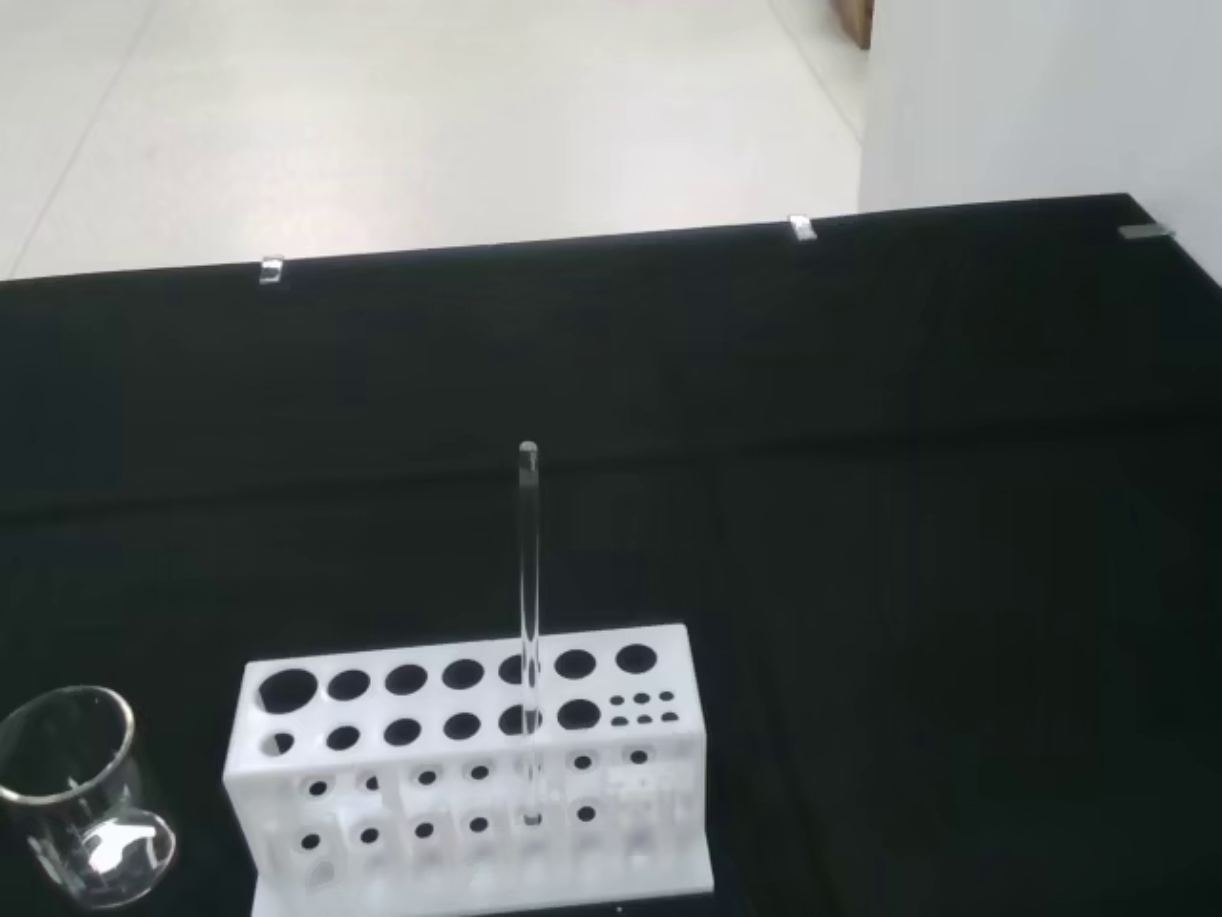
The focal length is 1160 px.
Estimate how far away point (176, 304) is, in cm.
103.3
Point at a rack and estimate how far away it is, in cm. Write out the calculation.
Pixel: (468, 784)
Opposite edges: (231, 799), (703, 757)
Size in pixels = √((703 - 231)² + (799 - 757)²) = 474 px
Physical size ≈ 22.5 cm
Distance from the camera = focal length · physical size / size in pixels = 1160 · 22.5 / 474 = 55.1 cm
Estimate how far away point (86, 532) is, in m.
0.807
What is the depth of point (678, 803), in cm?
58.7
